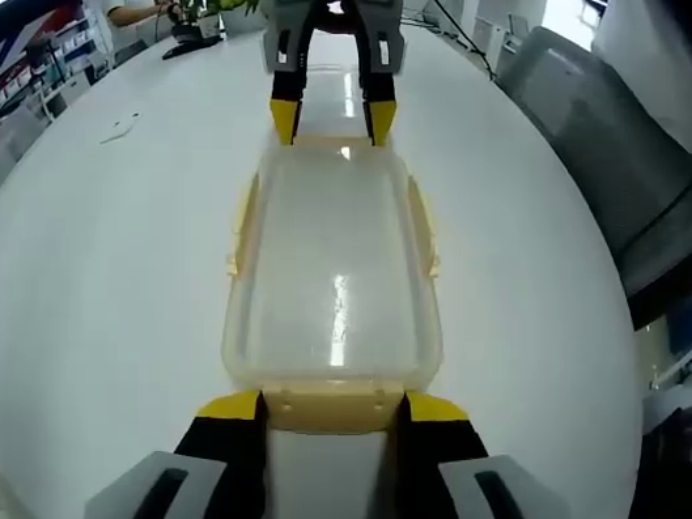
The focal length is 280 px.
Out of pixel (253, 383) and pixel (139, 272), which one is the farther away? pixel (139, 272)
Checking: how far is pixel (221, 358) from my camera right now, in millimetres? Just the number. 122
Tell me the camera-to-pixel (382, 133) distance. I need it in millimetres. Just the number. 192
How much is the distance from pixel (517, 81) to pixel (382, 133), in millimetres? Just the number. 400
